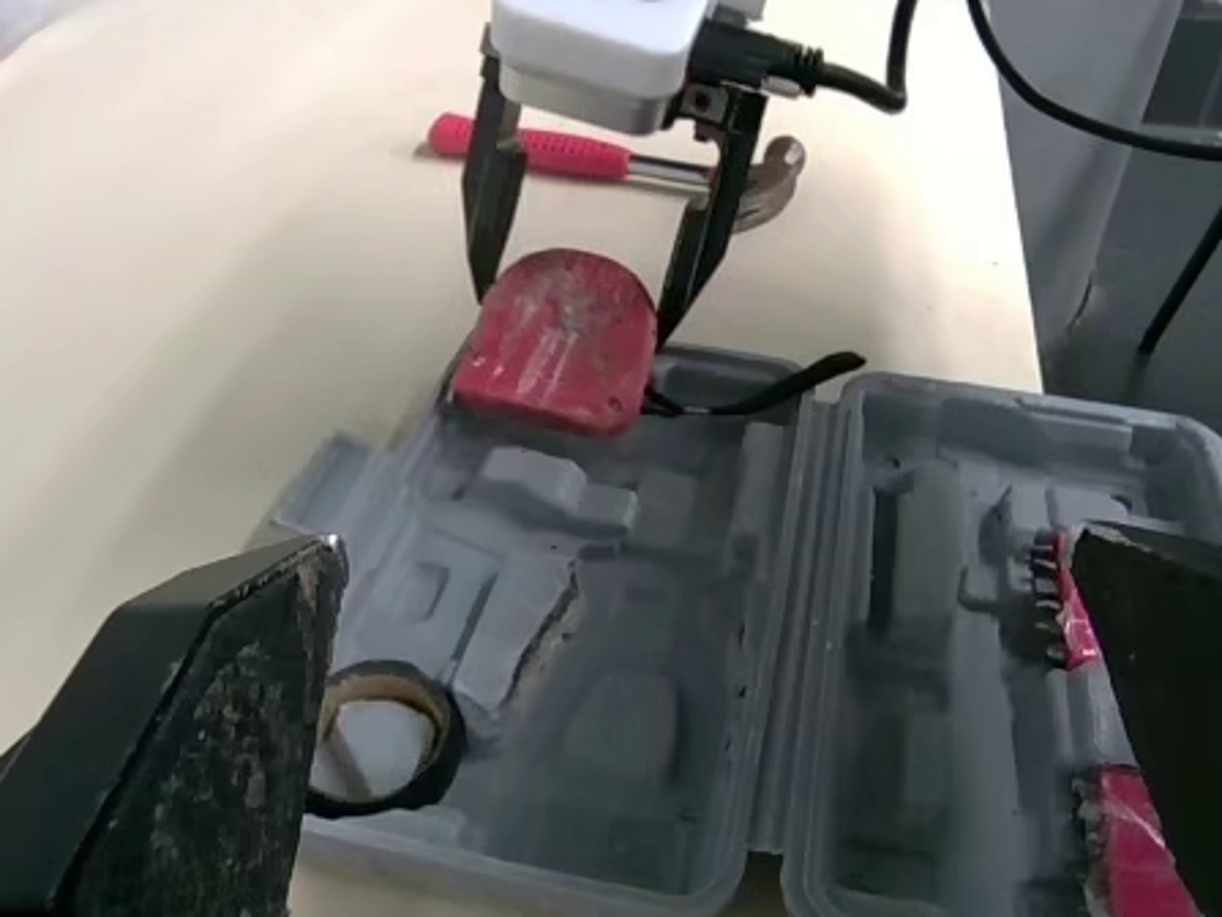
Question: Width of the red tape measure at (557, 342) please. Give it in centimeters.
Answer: Maybe 5.5 centimeters.

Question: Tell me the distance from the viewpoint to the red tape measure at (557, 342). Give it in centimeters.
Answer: About 32.4 centimeters.

